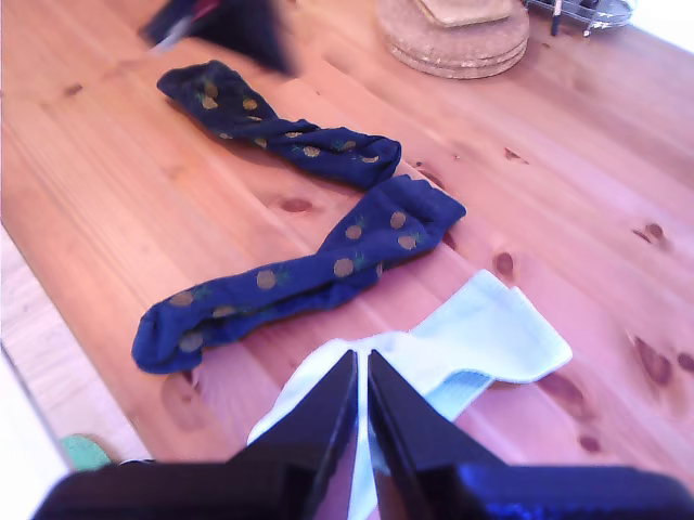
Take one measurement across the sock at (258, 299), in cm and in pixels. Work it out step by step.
Physical span ≈ 27.5 cm
Opposite edges: (138, 364), (448, 197)
Span in pixels = √((448 - 138)² + (364 - 197)²) = 352 px
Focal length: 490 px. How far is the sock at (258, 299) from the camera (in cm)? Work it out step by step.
Depth = focal length · physical span / span in pixels = 490 · 27.5 / 352 = 38.3 cm
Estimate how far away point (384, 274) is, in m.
0.402
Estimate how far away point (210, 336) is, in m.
0.347
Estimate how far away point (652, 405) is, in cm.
34.9
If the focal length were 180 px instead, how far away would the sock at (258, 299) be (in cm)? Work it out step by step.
Depth = focal length · physical span / span in pixels = 180 · 27.5 / 352 = 14.1 cm
